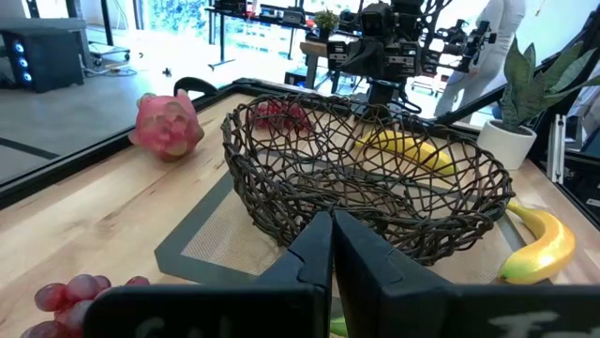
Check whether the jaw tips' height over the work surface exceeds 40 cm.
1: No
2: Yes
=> 1
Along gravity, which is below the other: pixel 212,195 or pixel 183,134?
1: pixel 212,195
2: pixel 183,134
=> 1
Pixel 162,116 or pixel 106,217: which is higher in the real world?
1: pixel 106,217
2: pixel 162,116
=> 2
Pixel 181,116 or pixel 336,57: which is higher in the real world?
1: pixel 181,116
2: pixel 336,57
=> 2
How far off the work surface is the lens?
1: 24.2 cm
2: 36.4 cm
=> 1
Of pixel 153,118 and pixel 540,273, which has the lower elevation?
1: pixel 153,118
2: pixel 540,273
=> 2
